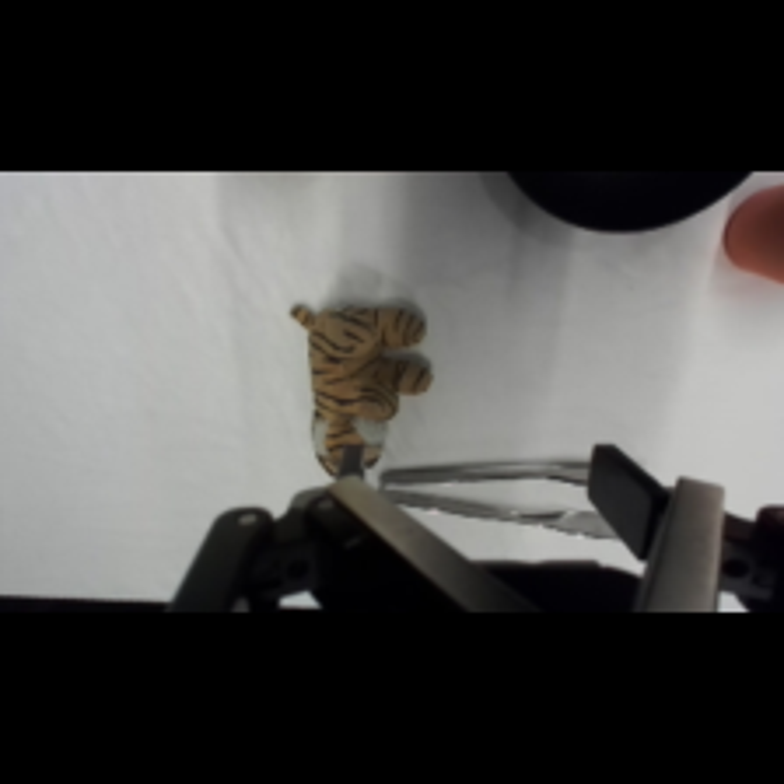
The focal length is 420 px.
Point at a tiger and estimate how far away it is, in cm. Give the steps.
Location: (358, 390)
Endpoints: (316, 392), (430, 372)
Size in pixels = √((430 − 316)² + (392 − 372)²) = 116 px
Actual size ≈ 9.3 cm
Depth = focal length × actual size ÷ size in pixels = 420 × 9.3 ÷ 116 = 33.7 cm
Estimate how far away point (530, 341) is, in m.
0.347
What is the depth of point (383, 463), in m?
0.393
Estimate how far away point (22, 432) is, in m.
0.400
